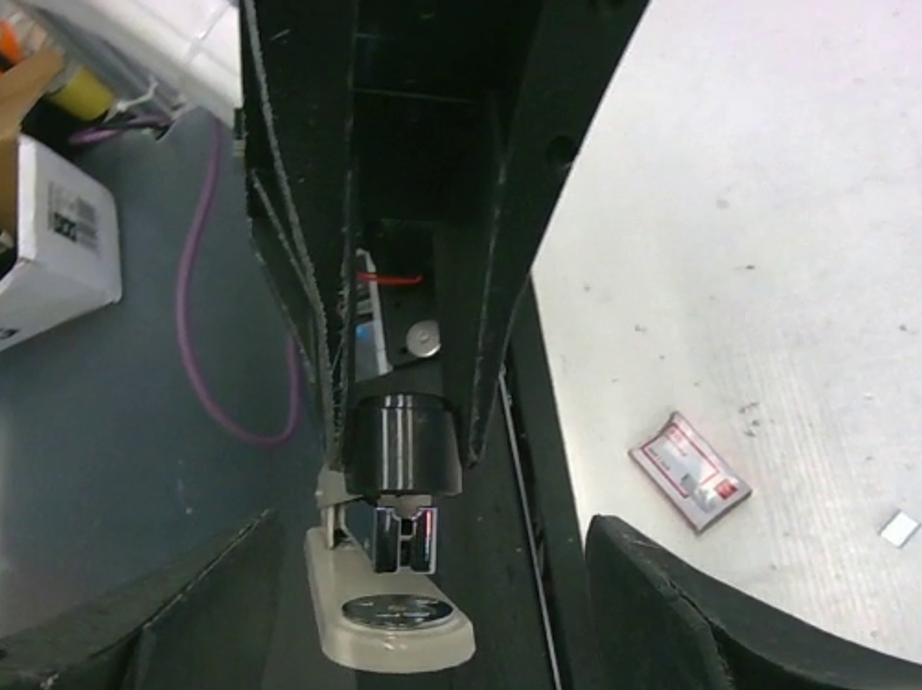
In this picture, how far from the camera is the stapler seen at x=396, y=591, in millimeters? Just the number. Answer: 183
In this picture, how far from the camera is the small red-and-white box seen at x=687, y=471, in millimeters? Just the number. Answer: 439
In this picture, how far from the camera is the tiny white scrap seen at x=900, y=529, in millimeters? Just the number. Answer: 399
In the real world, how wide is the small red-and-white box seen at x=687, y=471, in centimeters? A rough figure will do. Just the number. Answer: 4
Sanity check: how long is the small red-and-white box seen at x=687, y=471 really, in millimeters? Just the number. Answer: 62
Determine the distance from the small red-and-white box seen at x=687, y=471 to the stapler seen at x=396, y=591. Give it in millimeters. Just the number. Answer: 302
